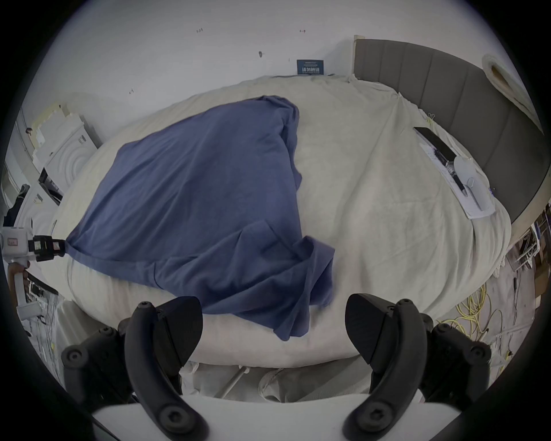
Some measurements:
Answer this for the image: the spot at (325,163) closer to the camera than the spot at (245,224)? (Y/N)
N.
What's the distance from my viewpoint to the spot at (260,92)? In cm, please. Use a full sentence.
From the lens, the spot at (260,92) is about 47.9 cm away.
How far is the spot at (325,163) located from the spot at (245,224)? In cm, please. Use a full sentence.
A straight line from the spot at (325,163) to the spot at (245,224) would be 14.6 cm long.
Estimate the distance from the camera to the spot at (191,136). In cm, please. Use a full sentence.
The distance from the camera to the spot at (191,136) comes out to 33.0 cm.
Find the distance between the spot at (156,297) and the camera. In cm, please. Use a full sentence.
The estimated depth of the spot at (156,297) from the camera is 17.2 cm.
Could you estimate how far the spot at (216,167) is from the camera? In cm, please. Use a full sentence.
Along the camera's viewing axis, the spot at (216,167) is 24.7 cm out.
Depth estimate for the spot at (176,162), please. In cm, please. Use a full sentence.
The spot at (176,162) is at a depth of 27.8 cm.
